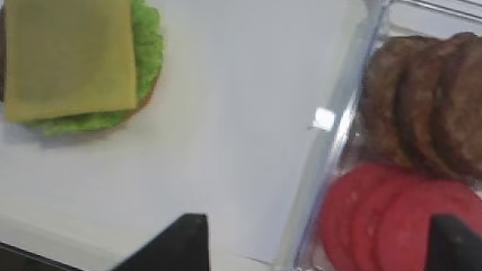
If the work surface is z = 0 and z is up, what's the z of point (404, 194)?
3.0 cm
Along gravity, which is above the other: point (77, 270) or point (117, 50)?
Point (117, 50)
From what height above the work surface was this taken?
37.5 cm
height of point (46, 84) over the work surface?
4.0 cm
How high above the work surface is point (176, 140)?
0.0 cm
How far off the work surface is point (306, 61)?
0.0 cm
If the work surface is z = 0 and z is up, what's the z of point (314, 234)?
2.2 cm
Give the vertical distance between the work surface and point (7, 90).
3.9 cm
